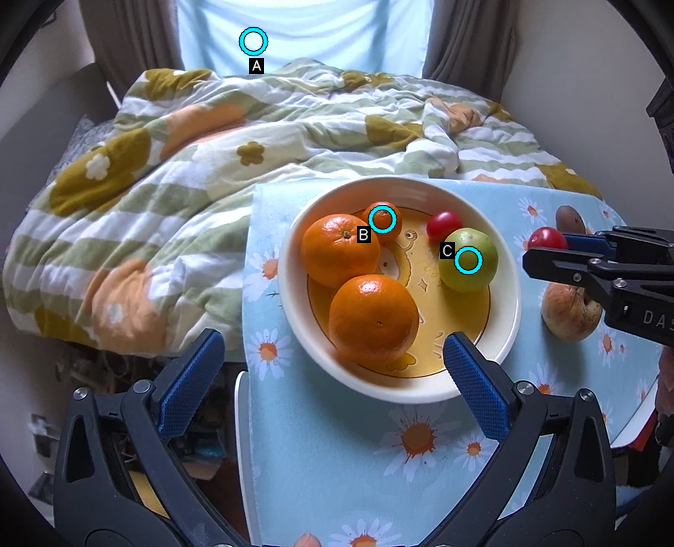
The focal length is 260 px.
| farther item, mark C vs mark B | mark B |
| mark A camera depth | 932 mm |
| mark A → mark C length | 1436 mm |
